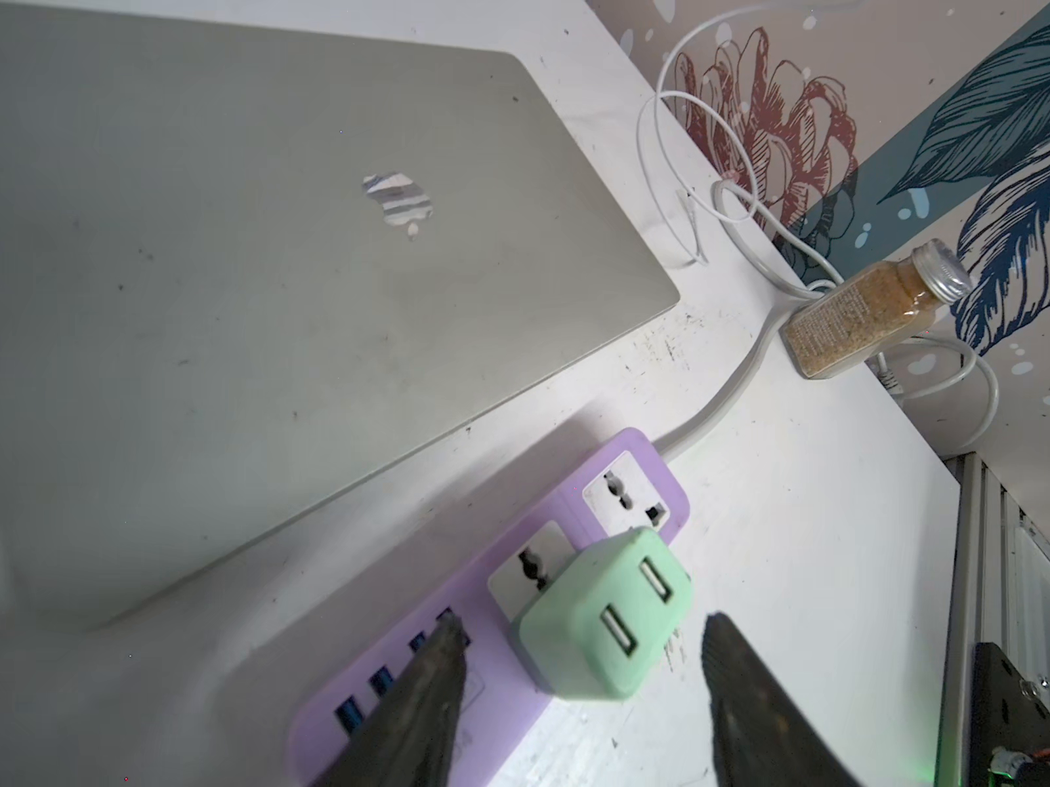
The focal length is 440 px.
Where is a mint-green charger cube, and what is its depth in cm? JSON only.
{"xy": [597, 627], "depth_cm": 11.2}
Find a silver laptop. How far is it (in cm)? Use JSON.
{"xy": [291, 241], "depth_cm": 17.8}
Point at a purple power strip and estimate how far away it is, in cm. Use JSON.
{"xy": [505, 703], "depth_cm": 13.3}
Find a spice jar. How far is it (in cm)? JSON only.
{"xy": [881, 307], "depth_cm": 30.8}
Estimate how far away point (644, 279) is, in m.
0.289
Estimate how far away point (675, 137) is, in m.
0.425
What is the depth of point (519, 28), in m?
0.365
